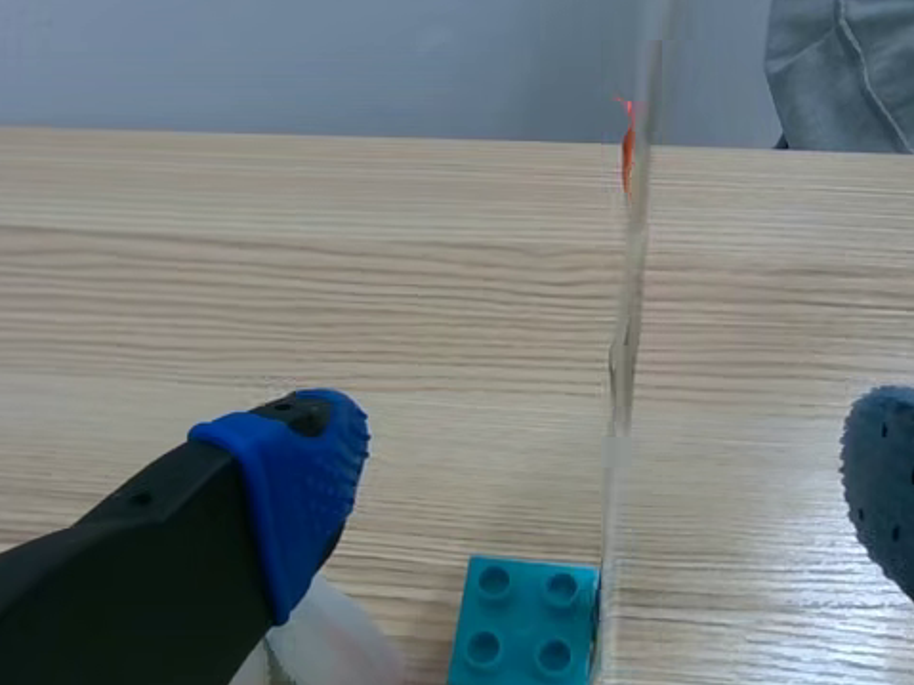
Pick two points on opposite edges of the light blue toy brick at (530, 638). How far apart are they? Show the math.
True span ~ 3.1 cm
Opposite edges: (456, 631), (591, 644)
Span in the image = sqrt((591 - 456)**2 + (644 - 631)**2) = 136 px
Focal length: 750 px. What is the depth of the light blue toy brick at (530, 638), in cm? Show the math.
Distance from the camera = focal length * true span / span in the image = 750 * 3.1 / 136 = 17.1 cm
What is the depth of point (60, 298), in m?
0.30
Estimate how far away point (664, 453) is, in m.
0.25
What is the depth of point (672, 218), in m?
0.32
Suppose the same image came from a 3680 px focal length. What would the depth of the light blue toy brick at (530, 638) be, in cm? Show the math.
Distance from the camera = focal length * true span / span in the image = 3680 * 3.1 / 136 = 83.9 cm
